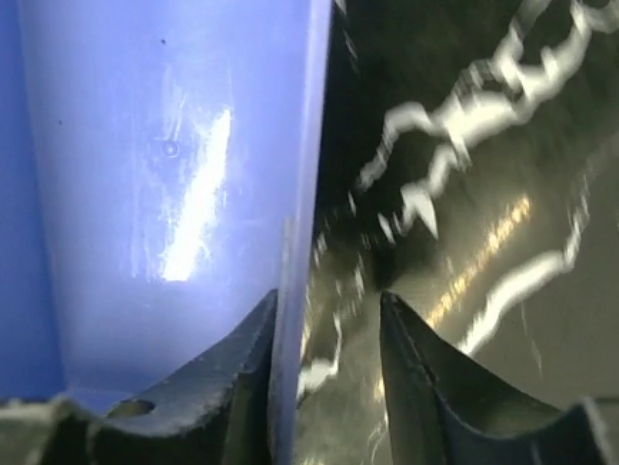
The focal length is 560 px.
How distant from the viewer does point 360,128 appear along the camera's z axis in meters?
0.140

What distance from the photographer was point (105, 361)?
6.84 inches

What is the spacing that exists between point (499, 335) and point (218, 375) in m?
0.099

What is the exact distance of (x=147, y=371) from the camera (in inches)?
6.83

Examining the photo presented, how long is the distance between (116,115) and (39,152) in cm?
2.5

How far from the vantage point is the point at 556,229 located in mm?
146

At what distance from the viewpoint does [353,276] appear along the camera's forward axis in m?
0.157

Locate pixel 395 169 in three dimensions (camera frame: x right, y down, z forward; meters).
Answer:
(0.022, -0.016, 0.144)

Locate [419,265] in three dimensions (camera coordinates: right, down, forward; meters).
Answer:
(0.031, 0.009, 0.154)

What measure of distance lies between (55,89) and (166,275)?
57 millimetres

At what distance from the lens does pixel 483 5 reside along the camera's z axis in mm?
126

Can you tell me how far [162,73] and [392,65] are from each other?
0.057 m

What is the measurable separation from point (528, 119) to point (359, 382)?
0.091 m

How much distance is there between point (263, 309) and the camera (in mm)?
129

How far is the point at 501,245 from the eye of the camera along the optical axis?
0.149 metres

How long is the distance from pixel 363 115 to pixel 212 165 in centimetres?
4.2

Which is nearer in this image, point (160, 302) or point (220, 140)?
point (220, 140)

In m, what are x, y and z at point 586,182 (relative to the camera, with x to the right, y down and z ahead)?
(0.072, -0.013, 0.140)

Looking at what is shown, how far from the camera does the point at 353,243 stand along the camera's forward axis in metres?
0.153

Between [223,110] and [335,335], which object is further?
[335,335]

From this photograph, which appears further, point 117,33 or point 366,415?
point 366,415
